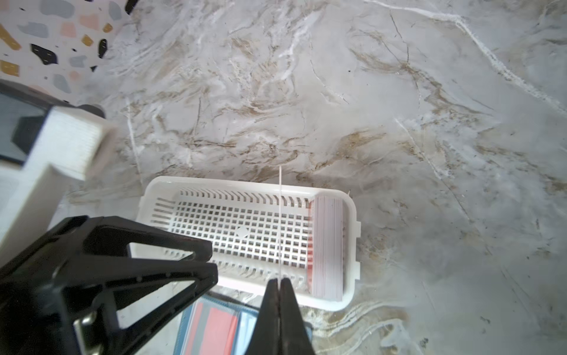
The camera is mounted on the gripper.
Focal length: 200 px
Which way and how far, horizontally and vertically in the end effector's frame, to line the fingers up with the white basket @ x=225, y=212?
left by 2.8 inches, down by 3.1 inches
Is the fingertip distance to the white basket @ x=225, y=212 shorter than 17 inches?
yes
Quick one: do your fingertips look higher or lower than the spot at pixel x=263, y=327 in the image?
higher
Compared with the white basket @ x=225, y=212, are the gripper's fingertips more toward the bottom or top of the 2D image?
bottom
